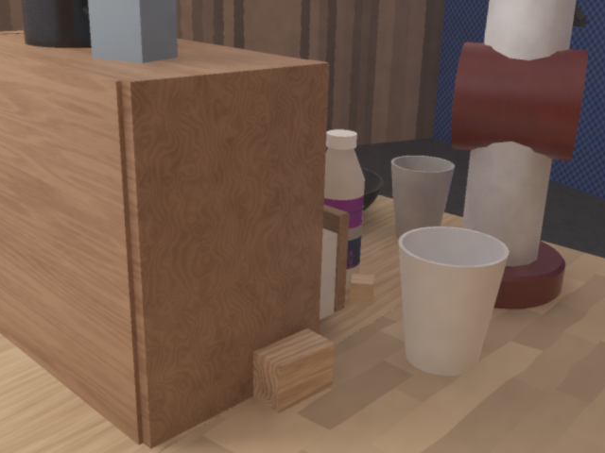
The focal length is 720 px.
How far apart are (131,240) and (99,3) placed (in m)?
0.160

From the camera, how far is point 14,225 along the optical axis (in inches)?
21.73

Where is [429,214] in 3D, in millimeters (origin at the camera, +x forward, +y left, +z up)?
(833, -149, 14)

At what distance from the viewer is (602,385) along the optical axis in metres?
0.568

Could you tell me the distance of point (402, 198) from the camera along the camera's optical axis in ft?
2.740

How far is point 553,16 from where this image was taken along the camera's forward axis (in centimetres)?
64.1

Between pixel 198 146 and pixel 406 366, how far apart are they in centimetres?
26.5

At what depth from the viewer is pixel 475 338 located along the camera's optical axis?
22.33 inches

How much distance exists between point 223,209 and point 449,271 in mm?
178

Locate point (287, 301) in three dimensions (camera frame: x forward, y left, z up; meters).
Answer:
(0.544, 0.011, -0.057)

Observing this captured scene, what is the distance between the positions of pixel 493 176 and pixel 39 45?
16.19 inches

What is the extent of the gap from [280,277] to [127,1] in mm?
216

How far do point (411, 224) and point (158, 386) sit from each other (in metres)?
0.442

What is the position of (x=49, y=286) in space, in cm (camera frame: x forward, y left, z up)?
(53.2, 18.4, -4.4)

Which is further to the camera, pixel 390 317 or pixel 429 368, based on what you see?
pixel 390 317

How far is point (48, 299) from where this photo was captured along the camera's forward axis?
539mm

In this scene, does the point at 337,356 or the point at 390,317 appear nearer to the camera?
the point at 337,356

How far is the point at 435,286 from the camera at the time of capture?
54.3 centimetres

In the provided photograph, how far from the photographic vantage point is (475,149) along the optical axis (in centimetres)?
69.3

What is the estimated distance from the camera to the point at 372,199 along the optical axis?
884 mm
